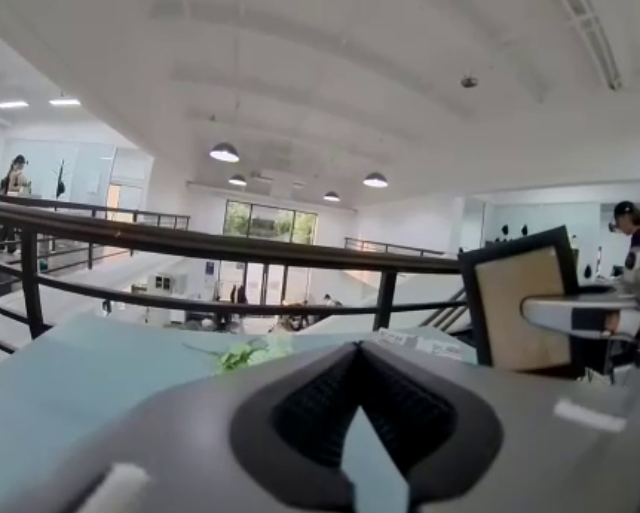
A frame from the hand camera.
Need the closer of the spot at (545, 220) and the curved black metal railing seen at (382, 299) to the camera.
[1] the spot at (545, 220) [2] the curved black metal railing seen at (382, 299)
2
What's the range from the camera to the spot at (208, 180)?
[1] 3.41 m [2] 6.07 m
2
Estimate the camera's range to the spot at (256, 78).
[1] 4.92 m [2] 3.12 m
2
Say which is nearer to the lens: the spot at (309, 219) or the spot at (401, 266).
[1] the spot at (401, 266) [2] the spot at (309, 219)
1
